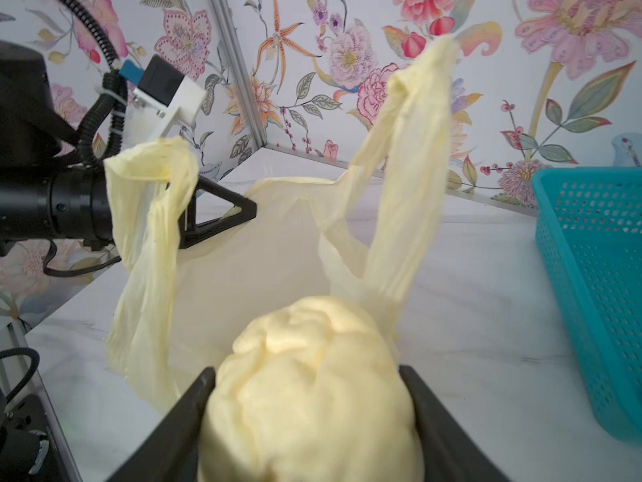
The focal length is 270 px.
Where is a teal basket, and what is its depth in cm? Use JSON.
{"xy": [615, 219], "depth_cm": 42.1}
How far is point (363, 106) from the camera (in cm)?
62.6
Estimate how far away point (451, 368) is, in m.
0.357
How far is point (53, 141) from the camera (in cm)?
18.3
